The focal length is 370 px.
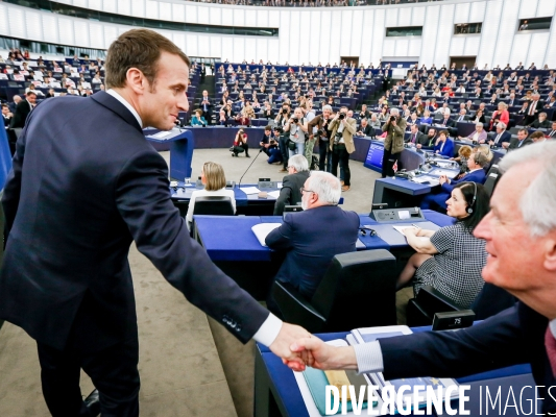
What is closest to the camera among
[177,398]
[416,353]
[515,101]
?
[416,353]

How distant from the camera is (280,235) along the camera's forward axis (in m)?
2.28

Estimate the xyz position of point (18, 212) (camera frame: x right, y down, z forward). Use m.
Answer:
(-0.87, 0.01, 1.25)

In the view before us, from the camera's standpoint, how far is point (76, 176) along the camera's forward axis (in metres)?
1.06

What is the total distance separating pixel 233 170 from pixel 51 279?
6.99 meters

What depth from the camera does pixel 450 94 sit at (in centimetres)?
1305

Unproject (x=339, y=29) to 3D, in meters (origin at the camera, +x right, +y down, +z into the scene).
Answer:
(3.69, -10.69, 21.90)

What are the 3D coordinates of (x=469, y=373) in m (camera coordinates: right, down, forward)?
(0.57, 0.49, 1.08)

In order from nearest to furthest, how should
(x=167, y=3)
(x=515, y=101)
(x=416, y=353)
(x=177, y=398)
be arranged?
1. (x=416, y=353)
2. (x=177, y=398)
3. (x=515, y=101)
4. (x=167, y=3)

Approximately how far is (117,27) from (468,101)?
60.2 ft

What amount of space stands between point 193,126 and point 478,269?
9.43 metres

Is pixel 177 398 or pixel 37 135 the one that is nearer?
pixel 37 135

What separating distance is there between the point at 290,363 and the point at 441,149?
22.8 feet

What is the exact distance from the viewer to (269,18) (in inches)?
878

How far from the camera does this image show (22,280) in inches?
48.4

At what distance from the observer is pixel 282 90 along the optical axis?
1527 cm

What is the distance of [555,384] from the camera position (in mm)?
718

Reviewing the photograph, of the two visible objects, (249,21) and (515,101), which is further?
(249,21)

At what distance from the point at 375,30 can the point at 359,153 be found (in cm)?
1531

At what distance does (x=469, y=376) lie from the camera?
1214 mm

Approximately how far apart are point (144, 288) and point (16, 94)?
31.9ft

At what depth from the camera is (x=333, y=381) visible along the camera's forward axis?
1150mm
